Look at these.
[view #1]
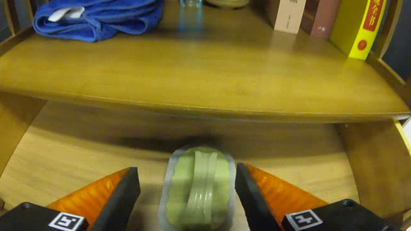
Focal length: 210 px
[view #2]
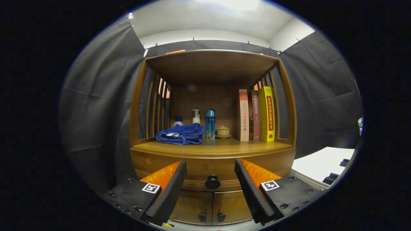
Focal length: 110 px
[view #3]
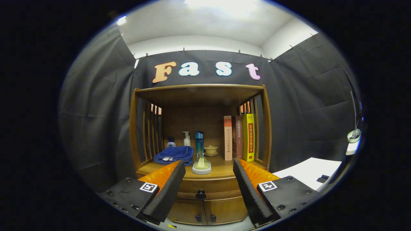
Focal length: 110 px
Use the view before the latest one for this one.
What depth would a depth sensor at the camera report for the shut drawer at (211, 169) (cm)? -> 27.1 cm
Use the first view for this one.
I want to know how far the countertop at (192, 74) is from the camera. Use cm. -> 18.2 cm
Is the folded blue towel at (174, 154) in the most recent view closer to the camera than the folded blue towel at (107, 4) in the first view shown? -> No
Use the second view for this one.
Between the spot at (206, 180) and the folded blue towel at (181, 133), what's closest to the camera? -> The spot at (206, 180)
